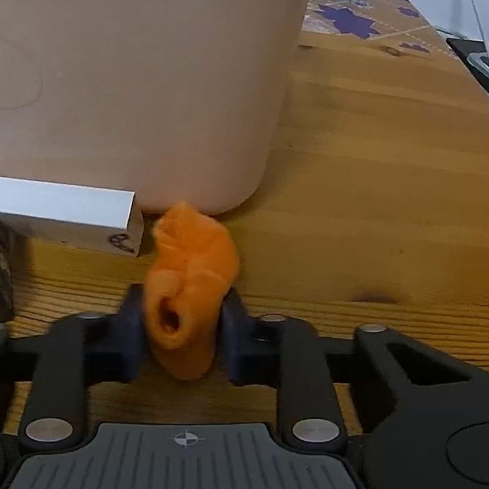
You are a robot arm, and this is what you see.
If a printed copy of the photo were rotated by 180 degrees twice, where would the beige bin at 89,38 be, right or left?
left

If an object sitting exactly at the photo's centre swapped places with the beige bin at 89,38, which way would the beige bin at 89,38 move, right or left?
right

